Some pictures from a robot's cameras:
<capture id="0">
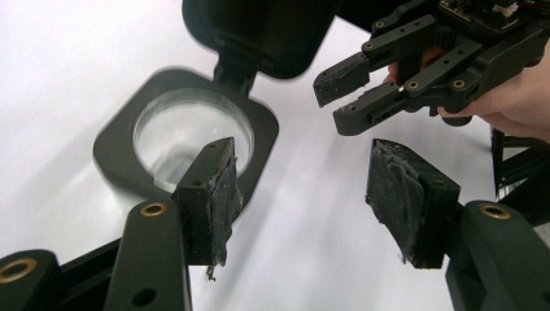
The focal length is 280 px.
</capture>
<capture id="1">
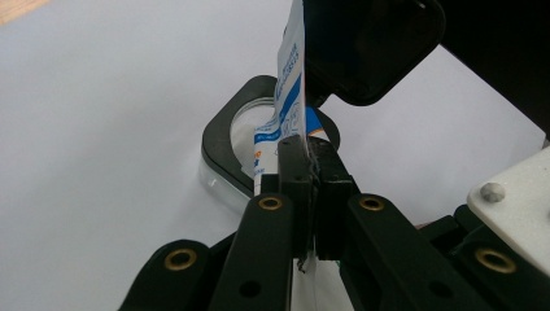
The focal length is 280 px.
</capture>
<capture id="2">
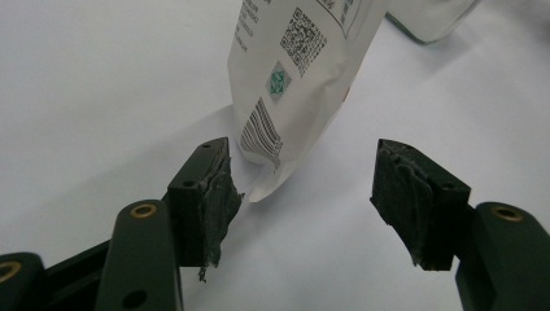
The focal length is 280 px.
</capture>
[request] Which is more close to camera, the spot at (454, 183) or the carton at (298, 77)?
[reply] The spot at (454, 183).
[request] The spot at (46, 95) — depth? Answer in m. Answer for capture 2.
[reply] About 0.137 m.
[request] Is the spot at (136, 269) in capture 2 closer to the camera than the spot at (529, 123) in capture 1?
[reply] Yes.
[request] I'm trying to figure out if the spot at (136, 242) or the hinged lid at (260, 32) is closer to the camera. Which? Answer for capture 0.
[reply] The spot at (136, 242).
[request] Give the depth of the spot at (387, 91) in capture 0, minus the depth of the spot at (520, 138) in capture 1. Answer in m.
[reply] -0.207 m.
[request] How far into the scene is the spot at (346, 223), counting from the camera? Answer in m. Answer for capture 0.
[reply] About 0.229 m.
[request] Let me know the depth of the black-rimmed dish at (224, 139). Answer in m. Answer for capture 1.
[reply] About 0.164 m.
